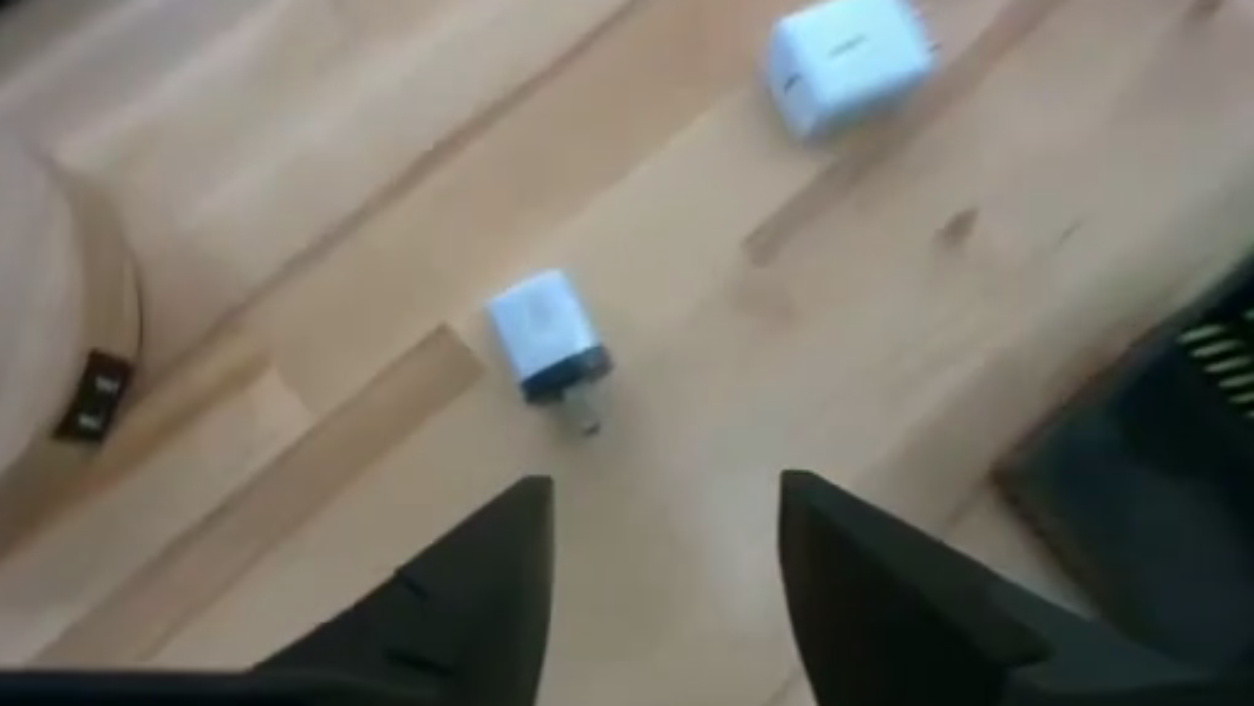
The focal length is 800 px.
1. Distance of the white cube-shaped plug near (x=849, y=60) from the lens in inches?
10.2
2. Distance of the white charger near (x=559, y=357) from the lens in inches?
9.3
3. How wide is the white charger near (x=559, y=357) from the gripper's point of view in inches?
1.1
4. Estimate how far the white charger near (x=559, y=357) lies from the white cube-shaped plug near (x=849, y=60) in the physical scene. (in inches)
5.4
